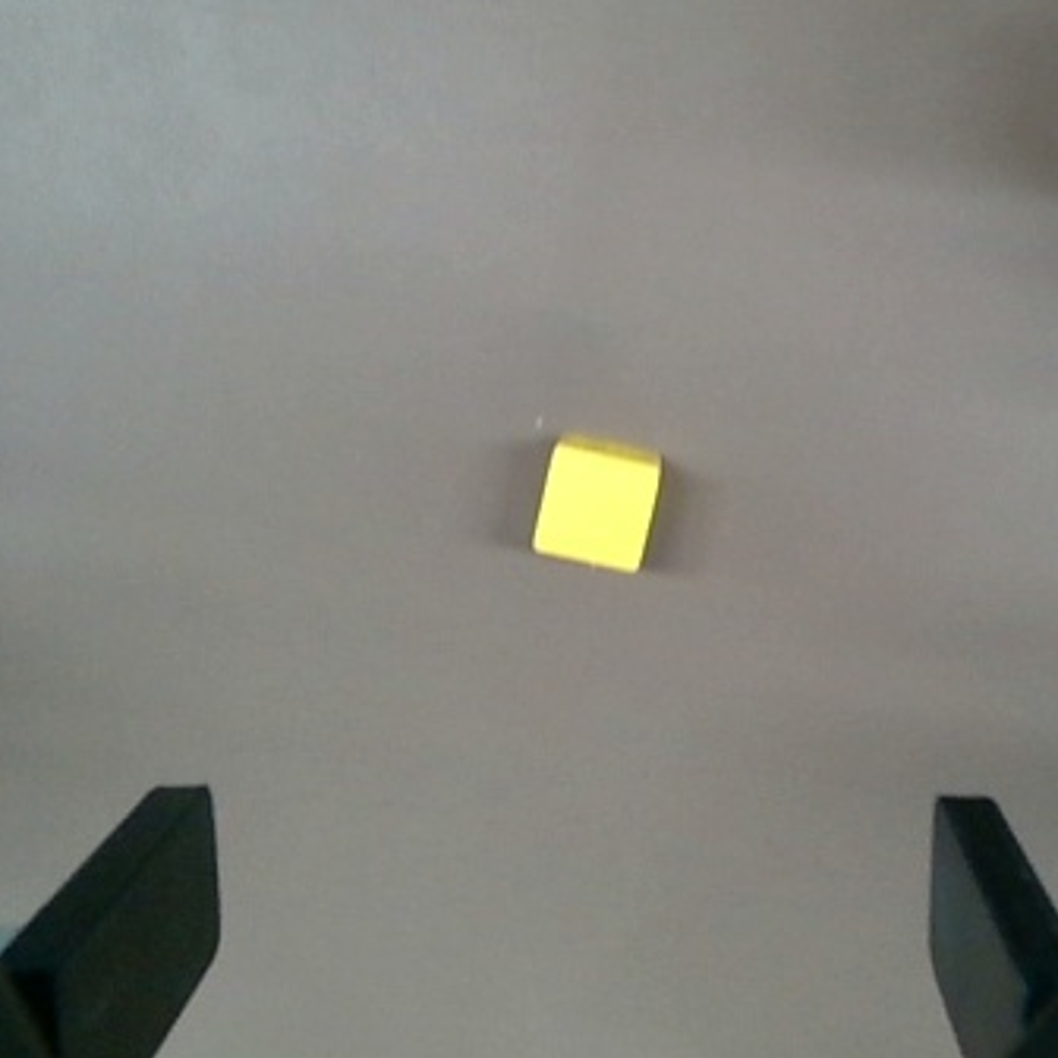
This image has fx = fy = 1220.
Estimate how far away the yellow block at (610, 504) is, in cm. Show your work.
Actual size ~ 4.9 cm
Edges: (546, 491), (654, 514)
Size in pixels = sqrt((654 - 546)**2 + (514 - 491)**2) = 110 px
Distance from the camera = focal length * actual size / size in pixels = 1220 * 4.9 / 110 = 54.3 cm
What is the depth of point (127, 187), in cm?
58.8
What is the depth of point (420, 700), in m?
0.61
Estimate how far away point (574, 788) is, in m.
0.61
